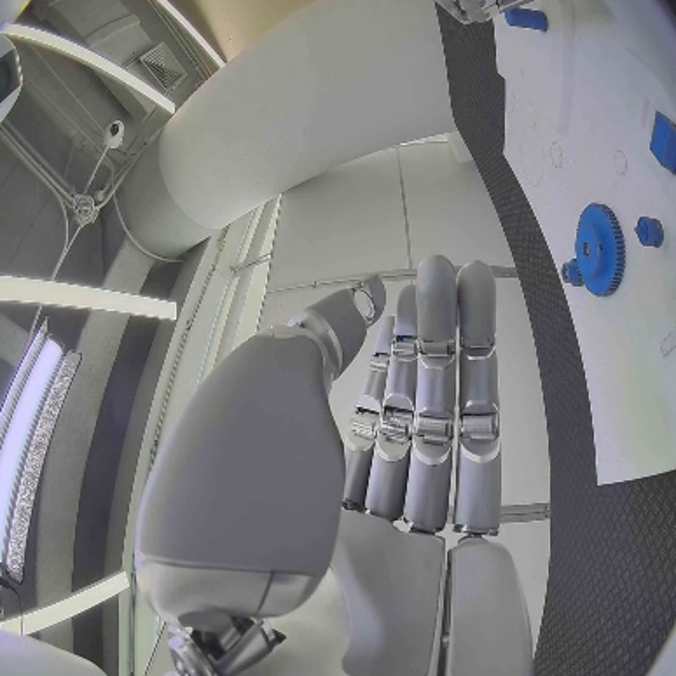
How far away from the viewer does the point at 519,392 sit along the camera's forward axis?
2.560ft

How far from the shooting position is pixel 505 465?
27.56 inches

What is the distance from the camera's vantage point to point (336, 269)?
49.58 inches

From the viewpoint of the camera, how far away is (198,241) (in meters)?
1.578

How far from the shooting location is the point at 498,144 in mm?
299

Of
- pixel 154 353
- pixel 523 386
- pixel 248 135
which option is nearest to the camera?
pixel 523 386

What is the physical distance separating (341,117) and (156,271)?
161.9cm

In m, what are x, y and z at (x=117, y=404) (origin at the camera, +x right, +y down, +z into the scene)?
(-1.554, 0.332, 1.207)

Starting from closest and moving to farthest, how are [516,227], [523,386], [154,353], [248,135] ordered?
1. [516,227]
2. [523,386]
3. [248,135]
4. [154,353]

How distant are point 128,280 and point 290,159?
1.375 m

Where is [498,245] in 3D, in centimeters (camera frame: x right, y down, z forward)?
(79.3, -38.2, 101.4)

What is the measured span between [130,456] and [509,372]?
2.166m

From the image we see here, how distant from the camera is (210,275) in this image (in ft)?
5.690

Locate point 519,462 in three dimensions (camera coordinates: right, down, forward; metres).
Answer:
(0.681, 0.343, 0.688)

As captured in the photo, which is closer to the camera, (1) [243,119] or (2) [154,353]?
(1) [243,119]

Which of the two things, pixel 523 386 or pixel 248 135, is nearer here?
pixel 523 386

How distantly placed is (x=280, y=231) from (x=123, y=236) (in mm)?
1231

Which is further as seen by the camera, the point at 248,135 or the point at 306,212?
the point at 306,212

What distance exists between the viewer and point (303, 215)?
1531 millimetres

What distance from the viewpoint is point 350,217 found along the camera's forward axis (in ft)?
4.513

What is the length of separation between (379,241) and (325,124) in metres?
0.550

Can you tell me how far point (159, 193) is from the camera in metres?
1.192

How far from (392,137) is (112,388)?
2.145m
